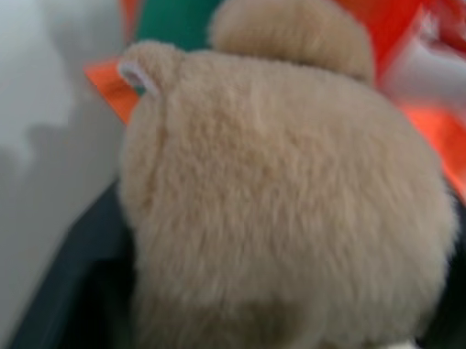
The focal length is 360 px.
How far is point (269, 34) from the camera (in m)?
0.08
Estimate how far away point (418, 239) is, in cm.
5.8
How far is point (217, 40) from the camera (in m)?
0.09
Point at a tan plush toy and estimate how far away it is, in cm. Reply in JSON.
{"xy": [281, 184], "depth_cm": 5.6}
